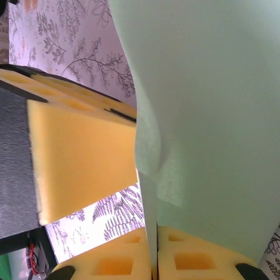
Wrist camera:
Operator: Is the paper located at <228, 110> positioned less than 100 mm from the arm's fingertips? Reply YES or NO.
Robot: YES.
